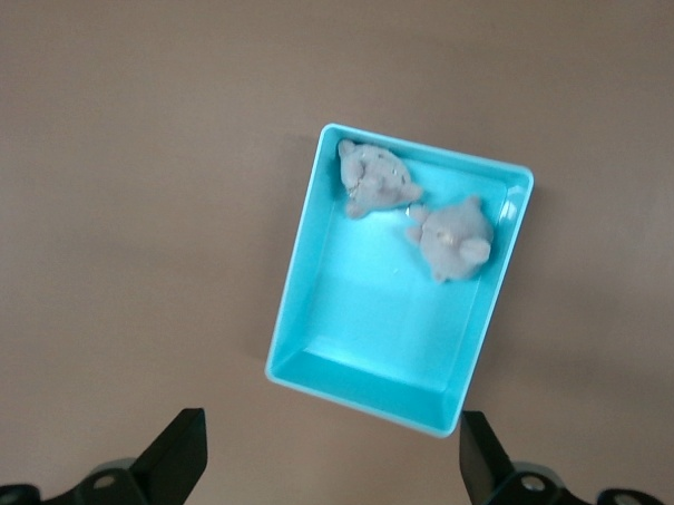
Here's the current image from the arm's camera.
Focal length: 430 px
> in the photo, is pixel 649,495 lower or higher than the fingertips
In the photo, pixel 649,495 appears lower than the fingertips.
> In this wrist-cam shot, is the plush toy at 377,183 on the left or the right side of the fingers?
Right, no doubt.
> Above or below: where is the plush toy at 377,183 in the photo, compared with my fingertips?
The plush toy at 377,183 appears above the fingertips in the photo.
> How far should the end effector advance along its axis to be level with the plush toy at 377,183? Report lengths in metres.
About 0.361 metres, forward only.
